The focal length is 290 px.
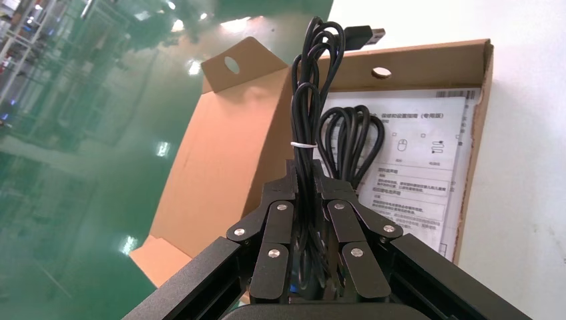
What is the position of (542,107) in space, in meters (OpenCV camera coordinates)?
(0.200, -0.043, 0.222)

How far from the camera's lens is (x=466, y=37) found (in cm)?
27.5

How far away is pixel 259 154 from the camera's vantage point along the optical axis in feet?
0.988

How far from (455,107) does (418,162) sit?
0.059m

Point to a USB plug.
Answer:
(365, 33)

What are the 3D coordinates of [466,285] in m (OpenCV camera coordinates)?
(0.052, 0.035, 0.082)

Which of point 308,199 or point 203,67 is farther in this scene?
point 203,67

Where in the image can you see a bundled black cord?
[306, 99]

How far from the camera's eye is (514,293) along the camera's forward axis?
7.63 inches

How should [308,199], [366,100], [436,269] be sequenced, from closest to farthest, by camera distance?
[436,269]
[308,199]
[366,100]

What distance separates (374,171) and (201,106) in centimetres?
31.1

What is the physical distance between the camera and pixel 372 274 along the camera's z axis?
0.277 ft

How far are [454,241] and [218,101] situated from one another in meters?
0.343

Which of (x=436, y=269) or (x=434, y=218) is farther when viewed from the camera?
(x=434, y=218)

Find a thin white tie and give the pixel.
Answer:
(302,145)

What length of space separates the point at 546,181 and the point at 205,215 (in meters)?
0.312

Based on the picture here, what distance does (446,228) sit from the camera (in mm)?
227

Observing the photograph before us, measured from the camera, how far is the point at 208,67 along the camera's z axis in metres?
0.401

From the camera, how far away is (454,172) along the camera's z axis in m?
0.238

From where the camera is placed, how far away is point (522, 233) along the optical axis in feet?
0.664
